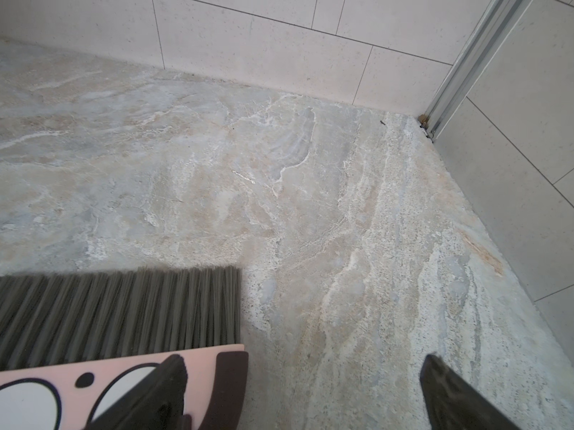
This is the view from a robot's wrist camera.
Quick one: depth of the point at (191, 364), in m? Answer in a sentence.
From where the picture was taken, the point at (191, 364) is about 0.132m away.

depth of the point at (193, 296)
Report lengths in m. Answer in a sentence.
From the viewpoint of this photo, the point at (193, 296) is 0.166m away.

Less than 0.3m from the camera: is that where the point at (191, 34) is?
no

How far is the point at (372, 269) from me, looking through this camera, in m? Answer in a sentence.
The depth of the point at (372, 269) is 0.209m.

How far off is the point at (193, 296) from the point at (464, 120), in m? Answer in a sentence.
Taking depth into account, the point at (464, 120) and the point at (193, 296) are 0.473m apart.

